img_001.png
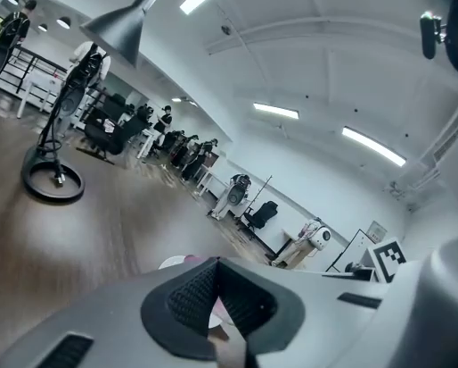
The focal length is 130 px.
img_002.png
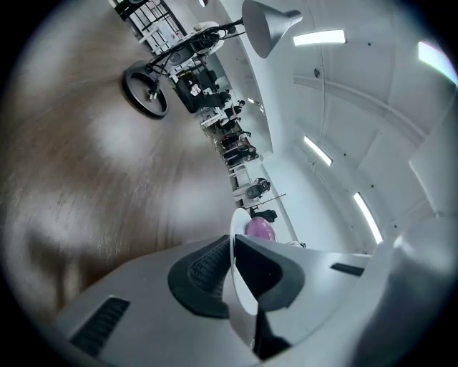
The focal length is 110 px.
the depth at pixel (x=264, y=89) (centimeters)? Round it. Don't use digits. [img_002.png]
two hundred seventy-five centimetres

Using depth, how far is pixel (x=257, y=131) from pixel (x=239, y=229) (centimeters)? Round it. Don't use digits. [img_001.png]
three hundred thirty-eight centimetres

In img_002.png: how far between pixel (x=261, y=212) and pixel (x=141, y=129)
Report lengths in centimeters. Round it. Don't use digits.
three hundred eighty-seven centimetres

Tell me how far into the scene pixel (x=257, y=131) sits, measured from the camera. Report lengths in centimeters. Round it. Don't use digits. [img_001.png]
four hundred seventy centimetres

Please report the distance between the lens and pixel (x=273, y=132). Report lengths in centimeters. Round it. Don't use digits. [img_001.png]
four hundred forty-two centimetres

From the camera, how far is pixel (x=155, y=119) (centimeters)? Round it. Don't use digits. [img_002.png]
twenty centimetres

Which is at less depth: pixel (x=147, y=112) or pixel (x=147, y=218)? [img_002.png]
pixel (x=147, y=218)

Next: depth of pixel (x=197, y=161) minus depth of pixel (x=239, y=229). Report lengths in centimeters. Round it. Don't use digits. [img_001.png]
eighty-nine centimetres

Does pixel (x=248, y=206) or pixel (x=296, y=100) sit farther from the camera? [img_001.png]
pixel (x=248, y=206)

